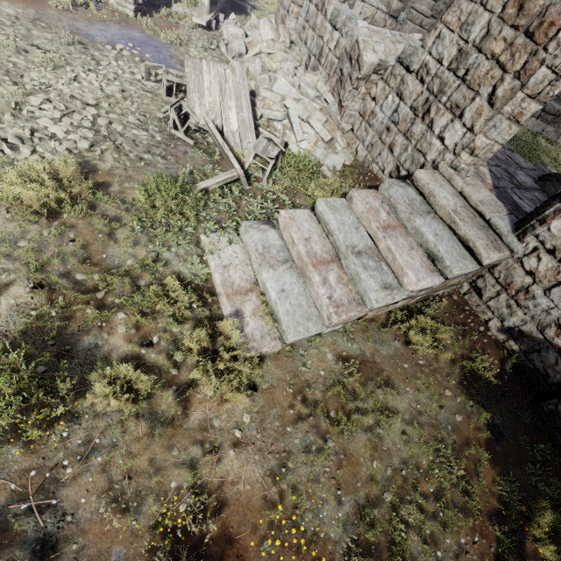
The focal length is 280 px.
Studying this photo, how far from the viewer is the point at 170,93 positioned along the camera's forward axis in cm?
725

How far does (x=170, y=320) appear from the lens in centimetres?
398

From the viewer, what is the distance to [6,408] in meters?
2.96

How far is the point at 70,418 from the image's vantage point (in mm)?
3170

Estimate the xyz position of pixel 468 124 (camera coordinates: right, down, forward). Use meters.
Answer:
(3.80, -3.17, 5.68)

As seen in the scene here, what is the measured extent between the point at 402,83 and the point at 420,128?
1262 millimetres

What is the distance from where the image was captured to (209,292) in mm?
4570

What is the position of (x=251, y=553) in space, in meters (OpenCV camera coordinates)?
(-0.35, 3.28, 3.37)

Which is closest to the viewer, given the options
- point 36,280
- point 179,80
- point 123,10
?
point 36,280

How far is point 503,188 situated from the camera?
6863 millimetres

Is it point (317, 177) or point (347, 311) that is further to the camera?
point (317, 177)

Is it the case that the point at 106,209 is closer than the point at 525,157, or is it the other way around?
the point at 106,209

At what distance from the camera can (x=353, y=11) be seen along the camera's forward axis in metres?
8.47

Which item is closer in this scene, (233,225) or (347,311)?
(347,311)

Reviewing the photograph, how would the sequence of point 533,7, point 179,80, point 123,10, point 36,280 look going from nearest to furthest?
point 36,280
point 533,7
point 179,80
point 123,10

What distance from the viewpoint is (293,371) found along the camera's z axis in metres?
4.49

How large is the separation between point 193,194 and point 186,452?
4243 mm

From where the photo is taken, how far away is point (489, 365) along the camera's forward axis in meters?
5.38

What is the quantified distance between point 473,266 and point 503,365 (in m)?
2.08

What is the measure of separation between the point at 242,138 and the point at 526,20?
5.52 metres

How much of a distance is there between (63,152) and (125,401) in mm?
4535

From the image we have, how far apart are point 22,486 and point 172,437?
55.8 inches

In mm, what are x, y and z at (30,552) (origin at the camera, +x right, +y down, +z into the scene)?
(-2372, 2579, 2658)
